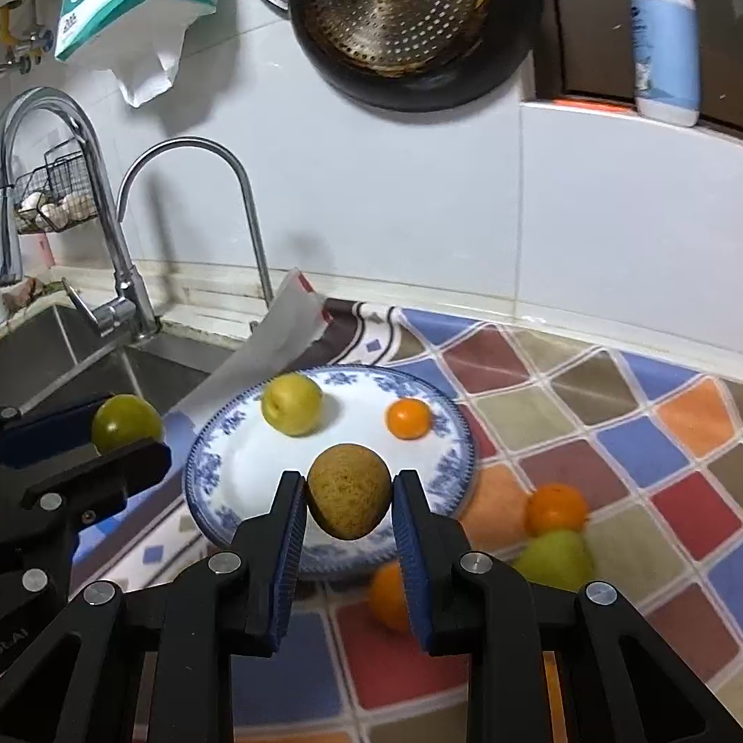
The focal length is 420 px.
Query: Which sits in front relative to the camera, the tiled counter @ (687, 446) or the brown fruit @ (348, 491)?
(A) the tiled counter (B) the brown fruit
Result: B
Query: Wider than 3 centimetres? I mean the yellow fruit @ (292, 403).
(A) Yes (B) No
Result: A
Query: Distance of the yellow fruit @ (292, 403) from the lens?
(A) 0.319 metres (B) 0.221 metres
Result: A
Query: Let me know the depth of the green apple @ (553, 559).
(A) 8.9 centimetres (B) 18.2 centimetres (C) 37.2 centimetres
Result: B
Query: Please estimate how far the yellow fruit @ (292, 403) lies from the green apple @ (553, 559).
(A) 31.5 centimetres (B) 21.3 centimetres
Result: B
